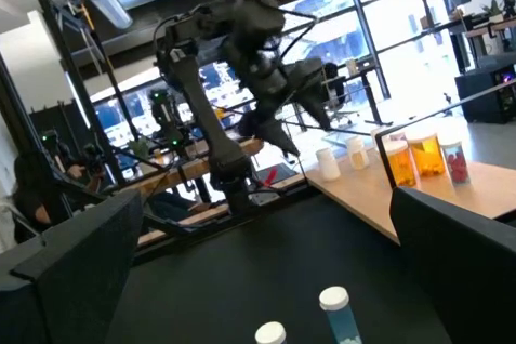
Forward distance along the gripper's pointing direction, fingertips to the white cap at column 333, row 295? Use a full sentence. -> The gripper's remaining advance to be level with the white cap at column 333, row 295 is 16.3 cm.
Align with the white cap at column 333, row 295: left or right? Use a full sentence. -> Relative to the gripper, the white cap at column 333, row 295 is on the right.
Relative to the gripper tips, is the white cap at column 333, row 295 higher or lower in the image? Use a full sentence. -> The white cap at column 333, row 295 is lower in the image.
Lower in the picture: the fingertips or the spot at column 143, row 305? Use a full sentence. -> In the picture, the spot at column 143, row 305 appears lower than the fingertips.
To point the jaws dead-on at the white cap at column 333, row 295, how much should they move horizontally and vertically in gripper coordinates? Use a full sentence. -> The in-plane displacement from the gripper axis to the white cap at column 333, row 295 amounts to 7.5 cm to the right and 18.8 cm down.
